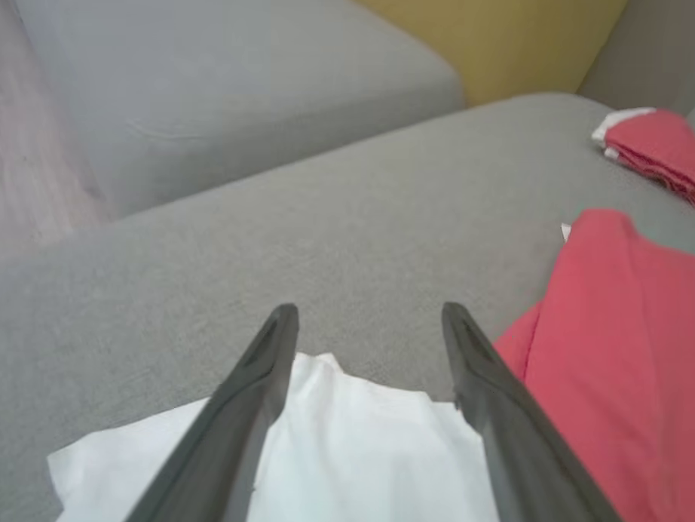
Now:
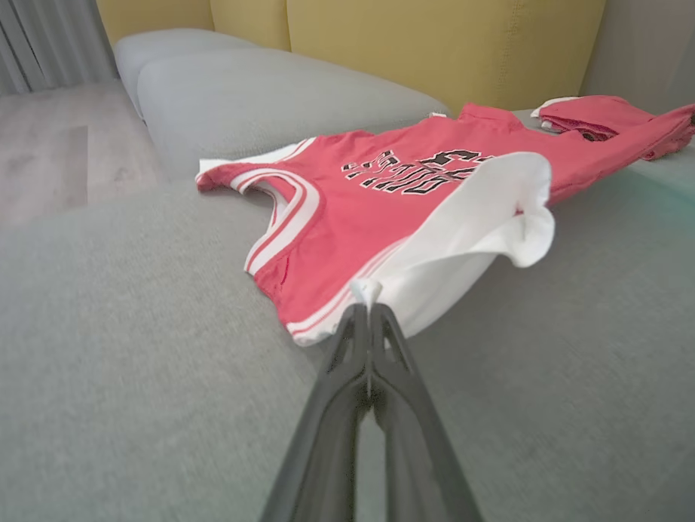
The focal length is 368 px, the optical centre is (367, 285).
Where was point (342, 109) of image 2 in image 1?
[329, 71]
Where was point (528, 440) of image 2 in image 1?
out of view
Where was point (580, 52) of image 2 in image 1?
[608, 21]
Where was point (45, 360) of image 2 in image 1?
out of view
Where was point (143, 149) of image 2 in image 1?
[22, 56]
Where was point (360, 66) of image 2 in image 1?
out of view
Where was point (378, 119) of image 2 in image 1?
[376, 91]
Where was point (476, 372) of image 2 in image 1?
out of view
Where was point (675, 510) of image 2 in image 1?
out of view
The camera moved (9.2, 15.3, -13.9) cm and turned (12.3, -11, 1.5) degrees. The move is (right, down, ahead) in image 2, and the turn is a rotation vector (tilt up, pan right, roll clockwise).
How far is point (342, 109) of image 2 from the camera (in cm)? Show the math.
In image 1: (329, 71)
Lens distortion: small
With the camera's turn undone = (329, 71) rotated by (-12.3, 11, -1.5) degrees = (396, 167)
Parallax in y = 167 - 109 = 58 px
Pixels from centre = 167 - 285 = -118 px
Depth = (focal length * move down - pixels from centre * move ahead) / parallax = (368 * 15.3 - (-118) * (-13.9)) / 58 = (5630.4 - 1640.2) / 58 = 3990.2 / 58 = 68.8 cm
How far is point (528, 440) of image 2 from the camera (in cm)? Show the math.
In image 1: out of view, so can't triangulate
Estimated depth ≈ 18.1 cm
